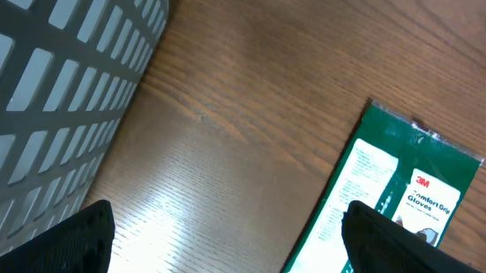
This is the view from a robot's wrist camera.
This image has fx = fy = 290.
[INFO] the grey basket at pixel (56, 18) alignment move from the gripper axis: 7 centimeters left; 6 centimeters up
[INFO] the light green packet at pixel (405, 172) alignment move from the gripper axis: 20 centimeters right; 12 centimeters down
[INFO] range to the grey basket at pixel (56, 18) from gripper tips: 10 centimeters
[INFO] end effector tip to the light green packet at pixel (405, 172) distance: 29 centimeters
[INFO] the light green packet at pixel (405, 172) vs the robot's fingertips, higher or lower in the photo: higher
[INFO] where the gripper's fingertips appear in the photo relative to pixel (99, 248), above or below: above
